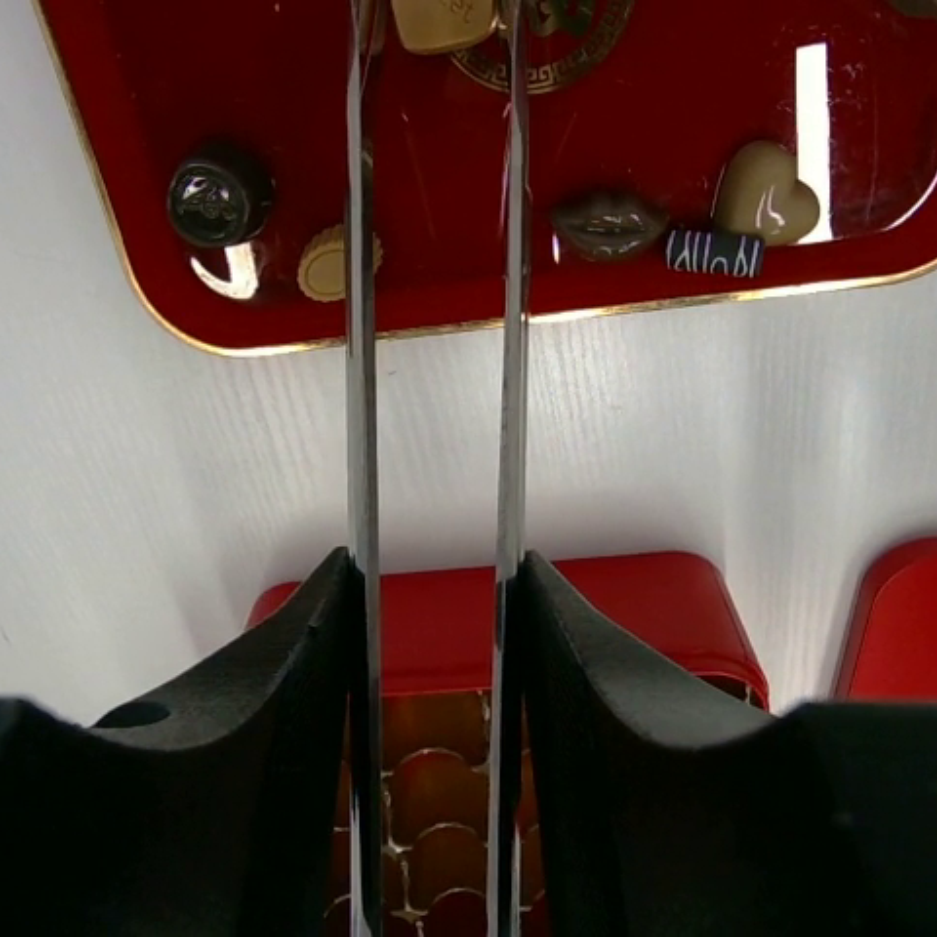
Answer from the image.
Tell me, which is farther from the gripper's fingertips: the tan heart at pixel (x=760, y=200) or the red tray at pixel (x=926, y=116)? The red tray.
Quick check: is the gold emblem within 200mm of the fingertips on the gripper, as the crow flies? (Y/N) Y.
